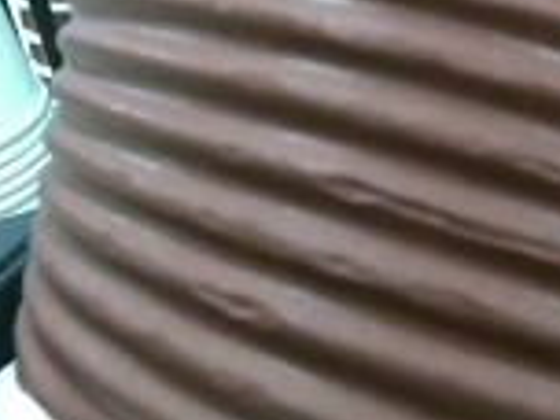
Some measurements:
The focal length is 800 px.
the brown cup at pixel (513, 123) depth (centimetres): 5
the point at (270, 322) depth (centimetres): 5
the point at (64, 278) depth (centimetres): 6
